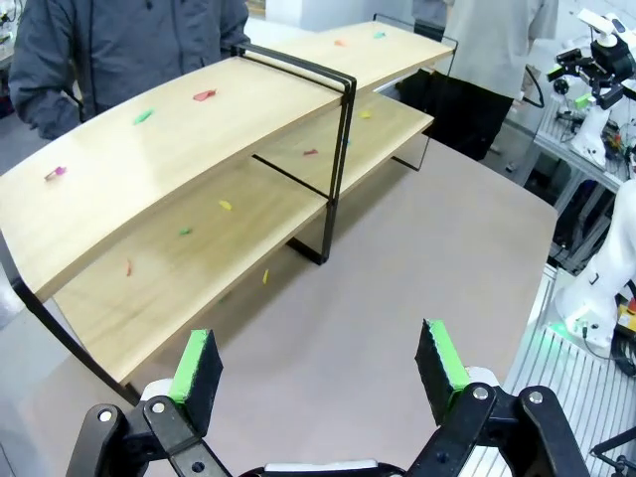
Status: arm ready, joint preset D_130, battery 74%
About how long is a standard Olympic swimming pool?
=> An Olympic swimming pool is 50 metres long.
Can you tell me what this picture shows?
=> A robot gripper faces a wooden two-level shelf unit with small colourful items scattered on it, while people stand behind it and white robot arms are visible to the right.
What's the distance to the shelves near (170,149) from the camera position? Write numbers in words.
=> Thirty-two centimetres
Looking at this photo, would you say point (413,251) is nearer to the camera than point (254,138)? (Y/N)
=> N
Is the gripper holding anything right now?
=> No, it's open and empty.
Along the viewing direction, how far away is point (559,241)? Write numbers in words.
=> One hundred eighty-eight centimetres
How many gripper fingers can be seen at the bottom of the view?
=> Two.
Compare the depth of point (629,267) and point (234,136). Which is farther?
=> Point (629,267)
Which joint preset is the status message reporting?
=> D_130.
